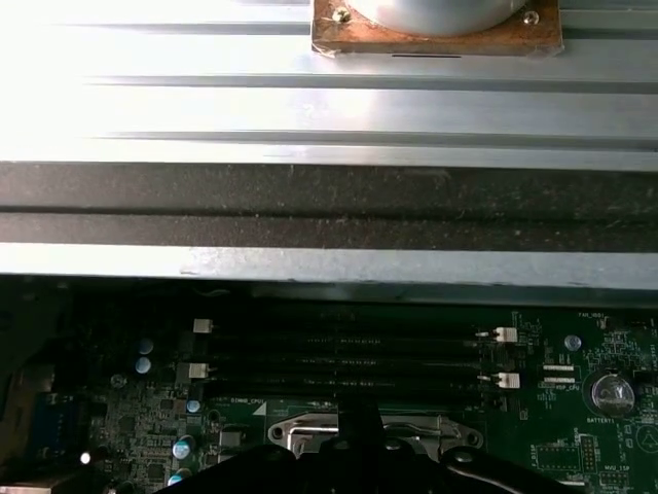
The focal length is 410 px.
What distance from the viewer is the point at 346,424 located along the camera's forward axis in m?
0.121

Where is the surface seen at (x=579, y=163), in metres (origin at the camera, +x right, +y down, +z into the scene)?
(0.151, -0.054, 0.243)

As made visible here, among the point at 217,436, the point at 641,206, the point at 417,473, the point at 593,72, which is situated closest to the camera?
the point at 641,206

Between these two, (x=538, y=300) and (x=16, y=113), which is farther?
(x=16, y=113)

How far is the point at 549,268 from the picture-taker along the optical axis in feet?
0.204

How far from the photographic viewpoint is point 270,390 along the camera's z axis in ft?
0.655

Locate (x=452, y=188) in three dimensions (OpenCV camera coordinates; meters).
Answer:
(0.019, -0.010, 0.063)

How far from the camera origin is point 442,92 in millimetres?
256

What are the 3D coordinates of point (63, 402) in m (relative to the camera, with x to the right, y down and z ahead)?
(-0.132, 0.075, 0.199)

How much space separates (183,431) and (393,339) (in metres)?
0.113

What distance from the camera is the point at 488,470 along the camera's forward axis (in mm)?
97

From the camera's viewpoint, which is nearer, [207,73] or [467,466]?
[467,466]

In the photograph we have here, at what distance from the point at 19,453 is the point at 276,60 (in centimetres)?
25.4

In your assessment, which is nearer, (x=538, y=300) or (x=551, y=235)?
(x=551, y=235)

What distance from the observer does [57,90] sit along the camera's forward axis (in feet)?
0.865

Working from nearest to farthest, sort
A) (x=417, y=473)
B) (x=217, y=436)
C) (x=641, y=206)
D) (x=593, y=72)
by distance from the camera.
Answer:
(x=641, y=206)
(x=417, y=473)
(x=217, y=436)
(x=593, y=72)

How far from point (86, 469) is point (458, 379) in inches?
7.18

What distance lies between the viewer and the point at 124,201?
2.51 inches

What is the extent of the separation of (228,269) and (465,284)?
3.7cm

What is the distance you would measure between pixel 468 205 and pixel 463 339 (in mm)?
156

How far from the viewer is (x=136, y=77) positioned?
0.866ft

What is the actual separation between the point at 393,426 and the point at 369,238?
0.158 metres

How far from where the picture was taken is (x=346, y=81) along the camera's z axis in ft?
0.849
